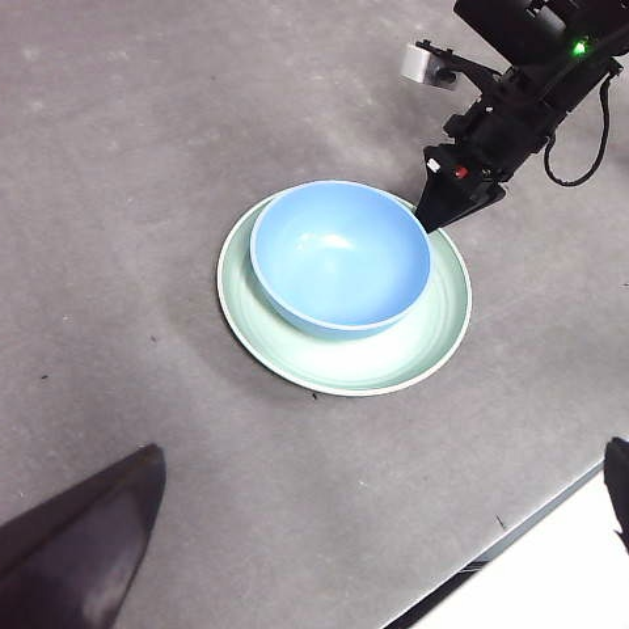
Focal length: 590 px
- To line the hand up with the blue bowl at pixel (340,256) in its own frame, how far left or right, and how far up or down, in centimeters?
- Go 4.1cm to the left and 5.8cm down.
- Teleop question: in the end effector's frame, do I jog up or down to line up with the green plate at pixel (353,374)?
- You'd move down.
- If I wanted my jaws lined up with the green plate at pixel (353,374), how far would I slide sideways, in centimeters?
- Looks like 2.7cm to the left.
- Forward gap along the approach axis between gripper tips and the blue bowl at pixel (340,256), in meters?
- It's 0.381m.
